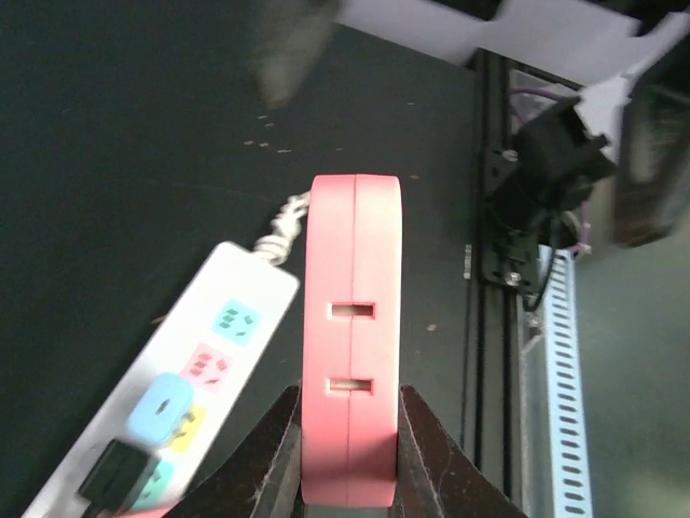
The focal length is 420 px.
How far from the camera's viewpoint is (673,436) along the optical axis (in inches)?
17.22

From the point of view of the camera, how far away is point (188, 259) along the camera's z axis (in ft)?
1.271

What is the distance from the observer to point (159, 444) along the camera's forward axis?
25.6cm

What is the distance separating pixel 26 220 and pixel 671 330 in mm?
695

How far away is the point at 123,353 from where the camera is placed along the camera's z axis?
0.338 metres

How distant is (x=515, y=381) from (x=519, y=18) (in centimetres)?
52.2

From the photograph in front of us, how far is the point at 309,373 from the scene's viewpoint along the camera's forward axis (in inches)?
3.18

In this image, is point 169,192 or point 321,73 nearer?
point 169,192

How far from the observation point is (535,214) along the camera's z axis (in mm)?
441

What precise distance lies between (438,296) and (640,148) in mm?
334

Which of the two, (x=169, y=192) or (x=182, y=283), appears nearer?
(x=182, y=283)

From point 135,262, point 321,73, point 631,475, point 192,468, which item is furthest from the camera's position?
point 321,73

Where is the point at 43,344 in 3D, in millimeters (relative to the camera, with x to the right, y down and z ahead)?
(-236, 64, 326)

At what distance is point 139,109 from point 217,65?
0.380 ft

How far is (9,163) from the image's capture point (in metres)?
0.384

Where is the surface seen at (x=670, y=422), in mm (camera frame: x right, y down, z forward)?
(345, 170, 444)

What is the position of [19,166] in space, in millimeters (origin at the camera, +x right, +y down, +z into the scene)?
(-301, -88, 385)

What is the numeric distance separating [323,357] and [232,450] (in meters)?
0.292

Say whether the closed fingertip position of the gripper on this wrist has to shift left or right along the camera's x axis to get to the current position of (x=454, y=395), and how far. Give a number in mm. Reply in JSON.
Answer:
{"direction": "right", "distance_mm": 102}

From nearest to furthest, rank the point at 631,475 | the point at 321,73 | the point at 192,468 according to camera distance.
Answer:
the point at 192,468 → the point at 631,475 → the point at 321,73

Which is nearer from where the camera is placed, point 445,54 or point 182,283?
point 182,283

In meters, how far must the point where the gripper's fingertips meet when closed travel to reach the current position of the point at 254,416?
0.274

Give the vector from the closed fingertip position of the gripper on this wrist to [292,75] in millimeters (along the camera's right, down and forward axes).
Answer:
(-14, -79, 8)

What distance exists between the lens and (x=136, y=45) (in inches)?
19.20

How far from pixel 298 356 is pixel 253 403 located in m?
0.054

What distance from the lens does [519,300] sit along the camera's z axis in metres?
0.462

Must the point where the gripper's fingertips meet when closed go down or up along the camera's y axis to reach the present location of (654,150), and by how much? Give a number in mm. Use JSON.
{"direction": "up", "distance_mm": 63}
